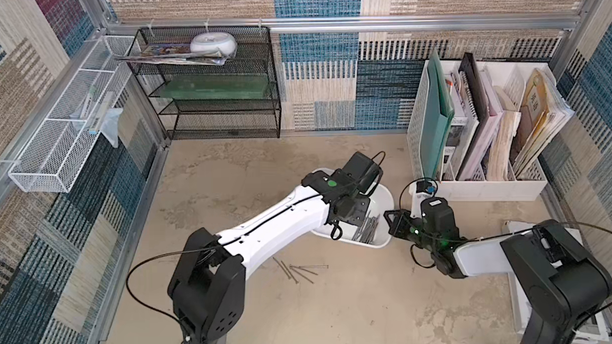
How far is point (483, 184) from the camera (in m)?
0.994
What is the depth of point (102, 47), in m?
0.909
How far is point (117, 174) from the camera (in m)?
1.013
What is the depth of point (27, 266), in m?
0.712
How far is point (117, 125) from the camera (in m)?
0.794
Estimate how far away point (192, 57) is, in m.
0.810
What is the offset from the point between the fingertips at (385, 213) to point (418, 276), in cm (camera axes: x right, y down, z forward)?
7.1, 14.7, -5.6
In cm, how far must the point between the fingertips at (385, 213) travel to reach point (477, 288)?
28.2
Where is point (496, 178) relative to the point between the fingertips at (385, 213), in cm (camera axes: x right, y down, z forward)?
29.3, -9.0, 1.1
